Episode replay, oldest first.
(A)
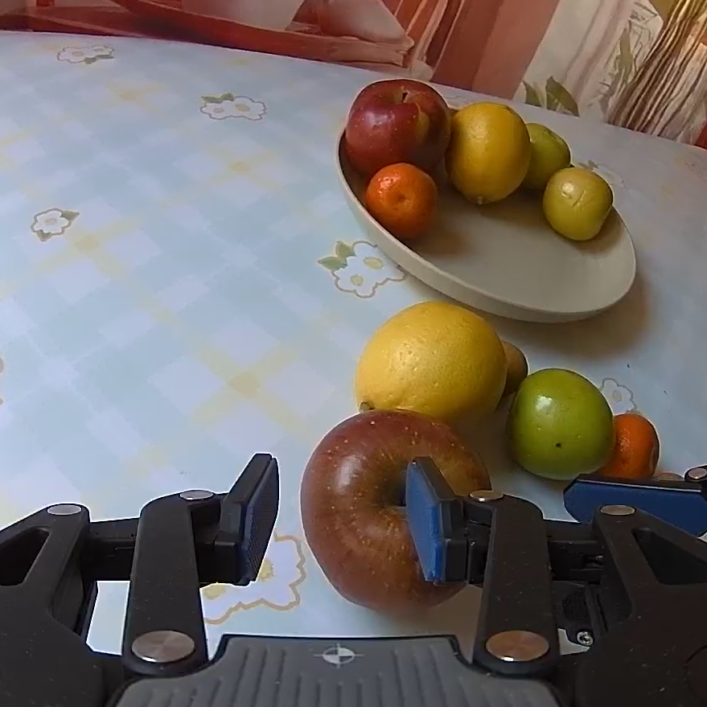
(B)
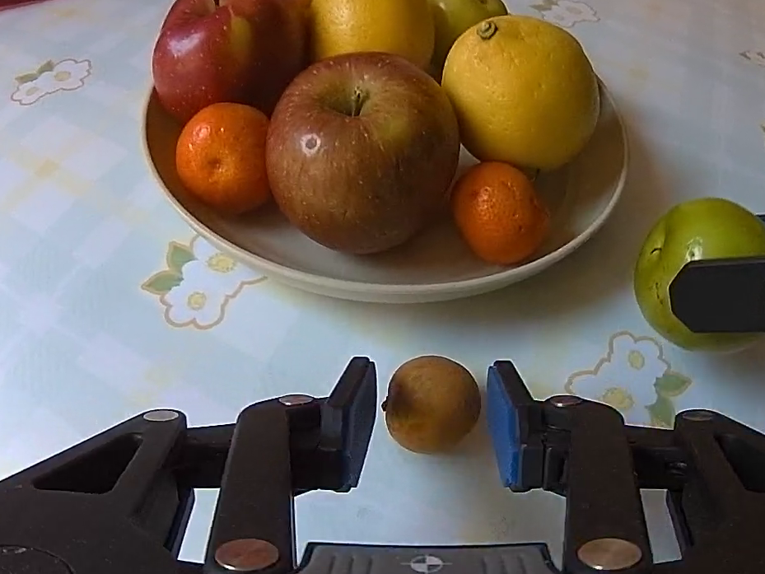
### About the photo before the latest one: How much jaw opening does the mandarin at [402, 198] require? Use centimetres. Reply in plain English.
The estimated width of the mandarin at [402, 198] is 4.0cm.

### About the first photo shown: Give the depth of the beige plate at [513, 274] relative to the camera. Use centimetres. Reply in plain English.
Looking through the camera, the beige plate at [513, 274] is about 33.6cm away.

